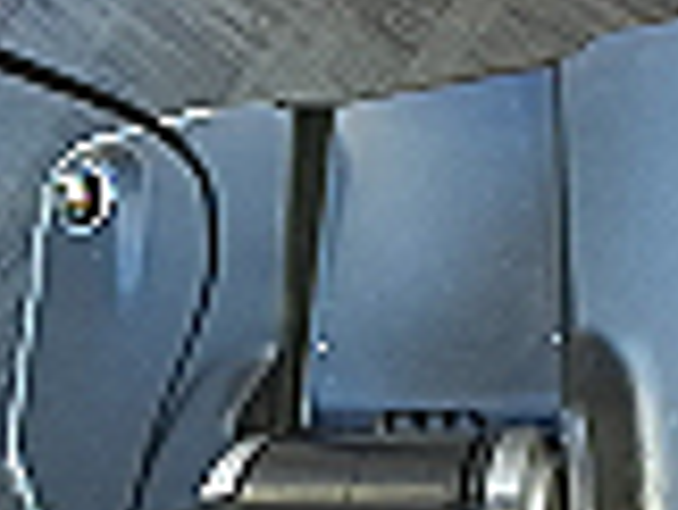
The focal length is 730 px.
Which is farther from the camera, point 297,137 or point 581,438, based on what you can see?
point 297,137

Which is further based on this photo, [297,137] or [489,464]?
[297,137]

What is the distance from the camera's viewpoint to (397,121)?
538 millimetres

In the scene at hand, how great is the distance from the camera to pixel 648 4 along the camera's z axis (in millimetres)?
680

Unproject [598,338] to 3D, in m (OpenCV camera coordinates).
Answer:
(0.145, 0.047, 0.392)

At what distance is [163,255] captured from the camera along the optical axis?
0.551m

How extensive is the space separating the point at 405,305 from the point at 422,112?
0.143 metres

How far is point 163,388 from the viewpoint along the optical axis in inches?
20.91

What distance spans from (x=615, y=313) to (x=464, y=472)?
0.132 meters

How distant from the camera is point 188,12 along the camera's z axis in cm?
96.1

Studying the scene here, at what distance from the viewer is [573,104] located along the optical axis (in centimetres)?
43.6

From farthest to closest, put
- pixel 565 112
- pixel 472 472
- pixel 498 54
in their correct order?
pixel 498 54
pixel 565 112
pixel 472 472

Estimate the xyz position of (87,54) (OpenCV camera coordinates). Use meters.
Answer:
(-0.327, -0.265, 1.038)

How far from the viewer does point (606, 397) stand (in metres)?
0.380

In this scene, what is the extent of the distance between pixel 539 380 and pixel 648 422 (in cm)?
7.7

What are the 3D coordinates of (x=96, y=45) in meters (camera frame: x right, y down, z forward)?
(-0.315, -0.275, 1.033)

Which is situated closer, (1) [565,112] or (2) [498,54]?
(1) [565,112]

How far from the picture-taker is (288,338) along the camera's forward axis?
1.620 ft

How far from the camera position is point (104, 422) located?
0.552 metres

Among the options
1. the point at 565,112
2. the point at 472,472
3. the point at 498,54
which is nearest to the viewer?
the point at 472,472

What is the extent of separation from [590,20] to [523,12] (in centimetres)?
7.1

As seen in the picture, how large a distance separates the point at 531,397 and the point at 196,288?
0.246 metres

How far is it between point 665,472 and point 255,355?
0.265 metres
